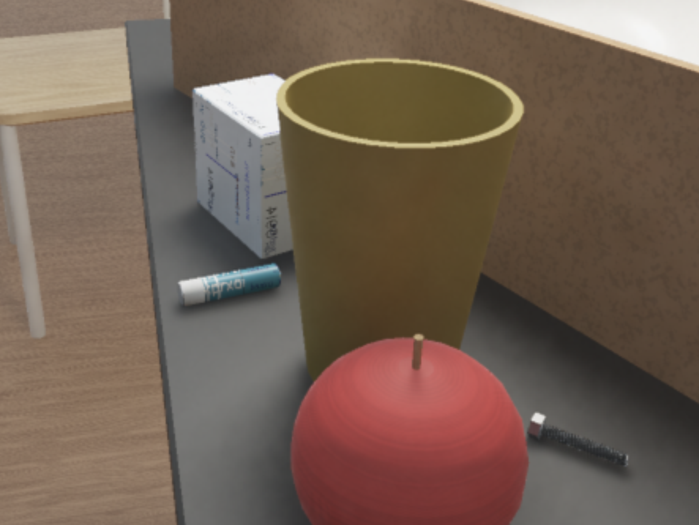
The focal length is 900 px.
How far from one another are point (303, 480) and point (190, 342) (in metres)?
0.12

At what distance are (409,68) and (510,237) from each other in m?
0.10

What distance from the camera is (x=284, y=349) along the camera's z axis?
1.180 feet

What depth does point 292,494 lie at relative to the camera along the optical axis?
0.962 feet

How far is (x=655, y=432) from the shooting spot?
32.8 cm

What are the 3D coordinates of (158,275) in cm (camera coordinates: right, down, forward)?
(-8.6, 0.6, 40.3)

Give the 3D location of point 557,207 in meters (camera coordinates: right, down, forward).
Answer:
(0.084, -0.023, 0.368)

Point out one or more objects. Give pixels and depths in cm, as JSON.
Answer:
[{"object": "battery", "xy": [229, 284], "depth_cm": 38.3}, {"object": "bolt", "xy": [573, 440], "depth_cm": 31.5}, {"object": "cup", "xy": [390, 202], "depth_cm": 27.5}]

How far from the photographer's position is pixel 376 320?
30.4cm

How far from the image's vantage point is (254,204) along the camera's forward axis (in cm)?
40.8

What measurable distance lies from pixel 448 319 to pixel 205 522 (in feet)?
0.34

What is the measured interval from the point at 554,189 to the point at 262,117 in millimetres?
133

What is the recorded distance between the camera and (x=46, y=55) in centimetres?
168.7

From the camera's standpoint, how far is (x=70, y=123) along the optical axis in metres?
2.57

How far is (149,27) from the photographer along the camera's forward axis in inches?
28.70
